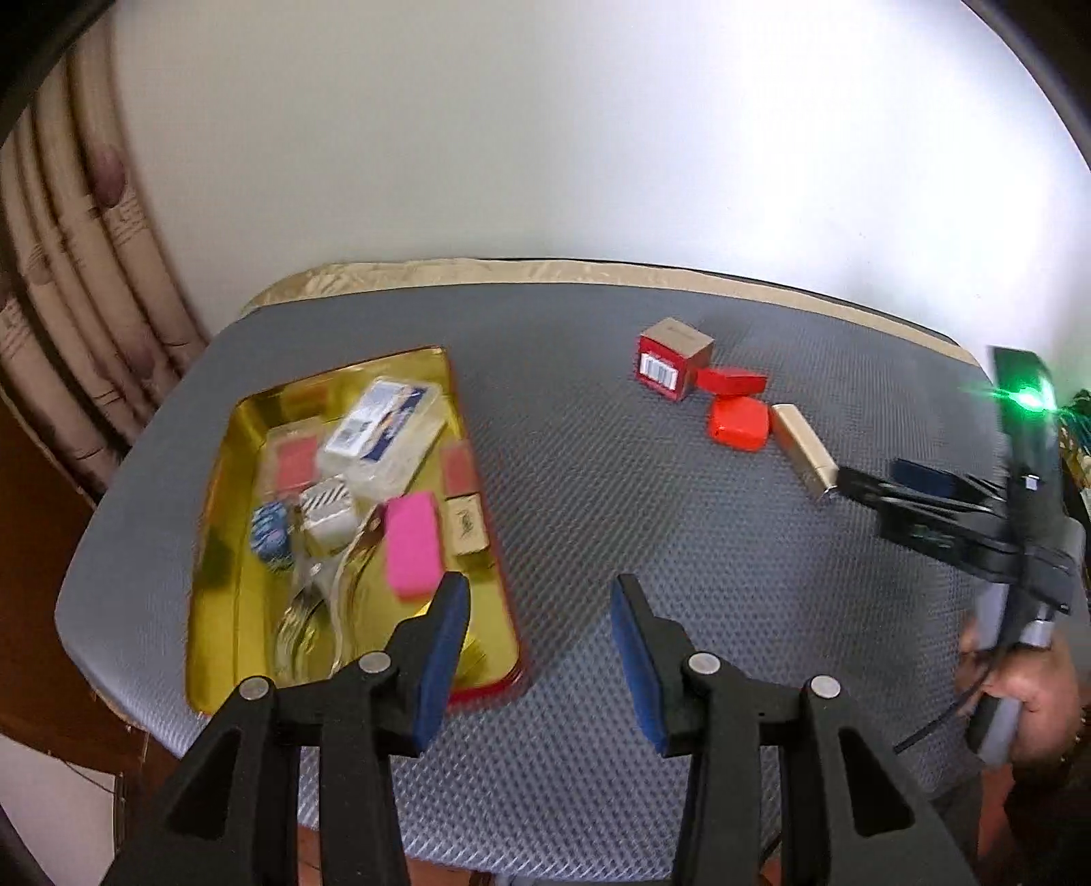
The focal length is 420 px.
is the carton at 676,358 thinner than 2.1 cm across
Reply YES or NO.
NO
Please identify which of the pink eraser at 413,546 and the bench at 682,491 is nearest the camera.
The pink eraser, it seems.
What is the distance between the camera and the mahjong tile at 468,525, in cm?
22.3 cm from the camera.
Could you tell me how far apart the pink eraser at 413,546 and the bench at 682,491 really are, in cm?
Roughly 16.8 cm.
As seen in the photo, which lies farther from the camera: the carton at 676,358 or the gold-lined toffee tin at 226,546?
The carton is the farther one.
